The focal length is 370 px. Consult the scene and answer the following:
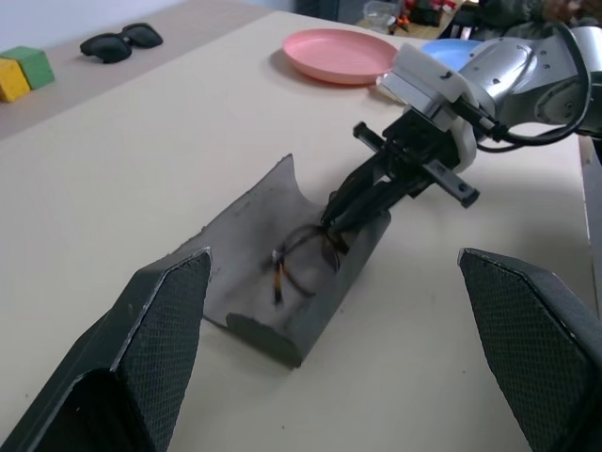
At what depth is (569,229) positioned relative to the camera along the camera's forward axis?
1.116 feet

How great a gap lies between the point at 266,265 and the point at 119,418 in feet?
0.742

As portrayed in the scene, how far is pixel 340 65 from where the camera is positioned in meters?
0.590

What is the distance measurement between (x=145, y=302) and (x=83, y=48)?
0.622m

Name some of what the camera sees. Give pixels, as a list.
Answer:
- glasses (278, 266)

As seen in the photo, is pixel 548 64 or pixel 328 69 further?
pixel 328 69

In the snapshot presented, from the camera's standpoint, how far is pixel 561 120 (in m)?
0.283

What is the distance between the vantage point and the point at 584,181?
1.322ft

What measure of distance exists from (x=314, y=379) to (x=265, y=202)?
0.155 meters

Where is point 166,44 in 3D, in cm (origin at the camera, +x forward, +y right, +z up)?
(62.0, -22.5, 30.9)

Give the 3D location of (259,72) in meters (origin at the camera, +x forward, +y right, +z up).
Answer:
(0.555, -0.062, 0.233)

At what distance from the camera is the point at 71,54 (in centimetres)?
57.1

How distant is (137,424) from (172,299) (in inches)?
0.90

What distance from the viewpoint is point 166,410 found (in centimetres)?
7.0

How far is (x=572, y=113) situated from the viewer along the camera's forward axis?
0.903 ft

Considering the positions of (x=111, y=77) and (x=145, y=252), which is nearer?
(x=145, y=252)

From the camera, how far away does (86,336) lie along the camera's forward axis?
6.3 cm
